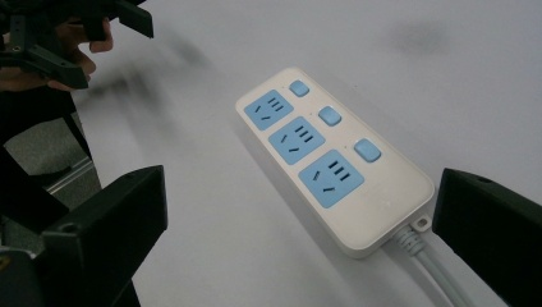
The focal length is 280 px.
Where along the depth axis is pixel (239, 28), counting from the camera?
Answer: The camera is 36.8 centimeters from pixel (239, 28).
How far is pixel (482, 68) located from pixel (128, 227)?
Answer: Somewhere around 29.2 centimeters.
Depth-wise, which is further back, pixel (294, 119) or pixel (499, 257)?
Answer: Pixel (294, 119) is further away.
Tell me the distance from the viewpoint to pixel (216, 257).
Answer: It's roughly 21.4 centimeters from the lens.
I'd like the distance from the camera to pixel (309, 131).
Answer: Estimated at 21.6 centimeters.
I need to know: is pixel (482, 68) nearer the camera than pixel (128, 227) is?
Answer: no
